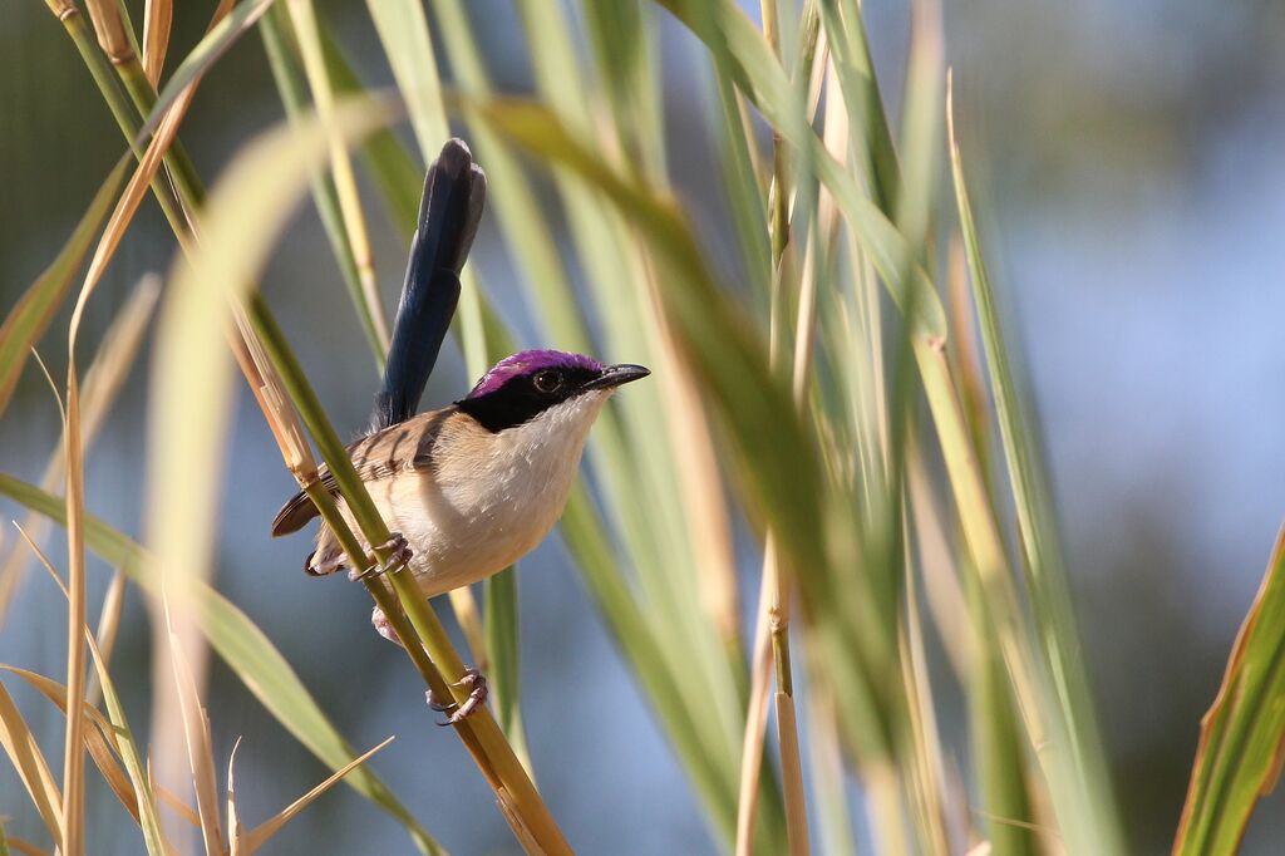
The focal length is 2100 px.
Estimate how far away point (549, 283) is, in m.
0.240
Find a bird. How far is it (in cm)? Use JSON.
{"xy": [467, 442], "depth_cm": 34.0}
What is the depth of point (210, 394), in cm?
17.7
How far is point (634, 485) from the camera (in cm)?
23.2
